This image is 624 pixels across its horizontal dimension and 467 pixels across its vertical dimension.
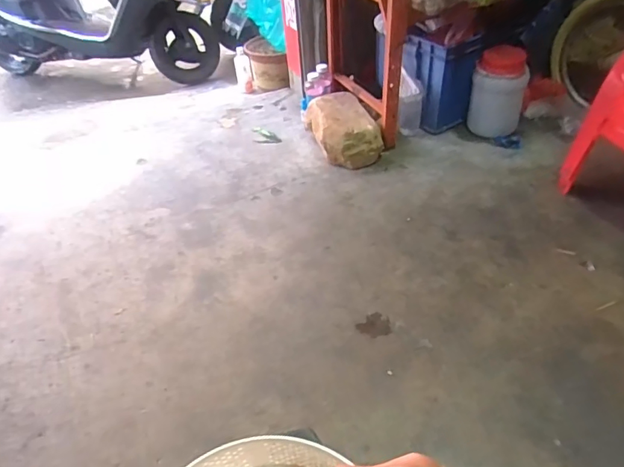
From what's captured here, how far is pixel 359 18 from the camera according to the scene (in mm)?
1885

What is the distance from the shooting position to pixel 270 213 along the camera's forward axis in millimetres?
1472

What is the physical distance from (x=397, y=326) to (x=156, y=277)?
66.6cm

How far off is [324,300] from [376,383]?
0.267 metres

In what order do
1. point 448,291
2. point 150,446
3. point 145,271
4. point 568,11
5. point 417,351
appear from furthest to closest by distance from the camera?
point 568,11 > point 145,271 > point 448,291 > point 417,351 > point 150,446

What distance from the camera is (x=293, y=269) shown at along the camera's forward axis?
1.275 meters

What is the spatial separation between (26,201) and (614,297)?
184.8 cm

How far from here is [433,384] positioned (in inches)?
38.64

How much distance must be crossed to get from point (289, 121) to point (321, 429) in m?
1.348

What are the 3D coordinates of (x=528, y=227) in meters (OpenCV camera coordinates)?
(0.658, -0.017, 1.410)

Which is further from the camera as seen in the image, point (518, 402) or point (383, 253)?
point (383, 253)

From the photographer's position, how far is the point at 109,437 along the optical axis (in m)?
0.937

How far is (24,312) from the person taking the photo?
1225mm

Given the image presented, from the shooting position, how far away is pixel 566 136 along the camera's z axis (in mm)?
1752

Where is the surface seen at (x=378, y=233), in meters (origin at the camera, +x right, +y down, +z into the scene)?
(0.197, -0.001, 1.371)

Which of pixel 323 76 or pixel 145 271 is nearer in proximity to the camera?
pixel 145 271

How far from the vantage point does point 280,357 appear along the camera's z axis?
1.040 m

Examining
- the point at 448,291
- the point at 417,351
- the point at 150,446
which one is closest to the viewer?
the point at 150,446

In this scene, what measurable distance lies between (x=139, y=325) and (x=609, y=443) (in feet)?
3.442

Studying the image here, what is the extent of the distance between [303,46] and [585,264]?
51.81 inches

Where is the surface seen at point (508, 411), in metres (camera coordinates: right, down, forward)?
(0.399, 0.362, 0.945)

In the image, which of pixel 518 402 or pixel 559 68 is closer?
pixel 518 402

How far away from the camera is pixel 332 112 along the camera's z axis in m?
1.682
